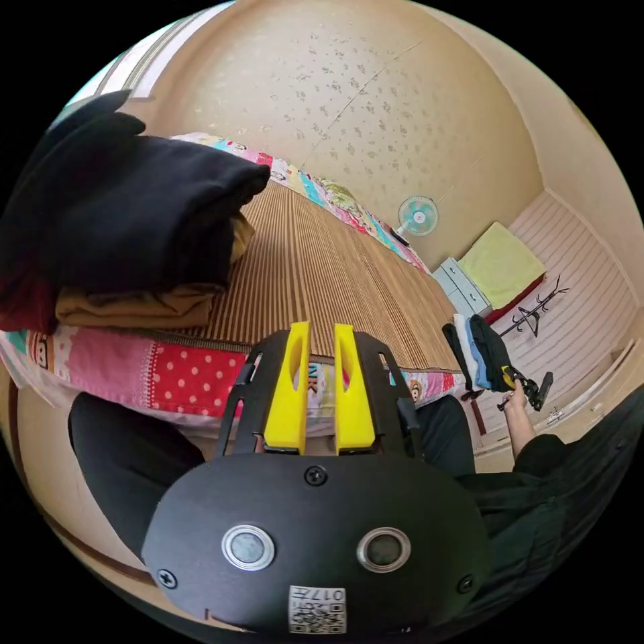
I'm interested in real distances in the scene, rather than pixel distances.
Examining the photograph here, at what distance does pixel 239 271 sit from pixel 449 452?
894 mm

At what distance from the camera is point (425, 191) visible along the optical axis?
6.156 ft

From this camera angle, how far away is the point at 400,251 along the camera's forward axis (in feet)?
5.312

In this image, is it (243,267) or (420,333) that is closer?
(243,267)

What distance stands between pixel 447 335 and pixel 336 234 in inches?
35.66

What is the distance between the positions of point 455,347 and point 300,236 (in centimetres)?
105.7

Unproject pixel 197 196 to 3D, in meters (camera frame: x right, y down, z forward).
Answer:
(-0.159, -0.165, 0.167)

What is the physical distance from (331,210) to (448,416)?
138.4 centimetres

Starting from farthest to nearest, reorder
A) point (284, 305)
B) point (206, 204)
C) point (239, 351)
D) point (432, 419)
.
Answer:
1. point (432, 419)
2. point (284, 305)
3. point (239, 351)
4. point (206, 204)

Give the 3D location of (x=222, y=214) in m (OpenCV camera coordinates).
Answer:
(-0.156, -0.174, 0.230)

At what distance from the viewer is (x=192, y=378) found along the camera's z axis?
0.822ft

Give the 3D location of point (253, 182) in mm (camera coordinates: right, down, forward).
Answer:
(-145, -296, 295)

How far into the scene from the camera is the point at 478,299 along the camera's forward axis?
2393 mm

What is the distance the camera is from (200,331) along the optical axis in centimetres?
28.6

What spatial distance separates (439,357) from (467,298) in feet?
8.278

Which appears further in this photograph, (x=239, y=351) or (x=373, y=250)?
(x=373, y=250)

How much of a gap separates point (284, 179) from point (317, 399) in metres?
1.421

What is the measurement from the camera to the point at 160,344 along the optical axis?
0.236 metres

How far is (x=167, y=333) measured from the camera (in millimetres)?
249

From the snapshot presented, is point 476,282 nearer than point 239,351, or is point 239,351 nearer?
point 239,351

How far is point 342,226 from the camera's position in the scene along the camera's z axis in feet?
3.500

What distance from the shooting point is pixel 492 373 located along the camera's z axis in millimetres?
769

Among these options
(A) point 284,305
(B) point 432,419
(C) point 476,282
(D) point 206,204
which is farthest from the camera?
(C) point 476,282
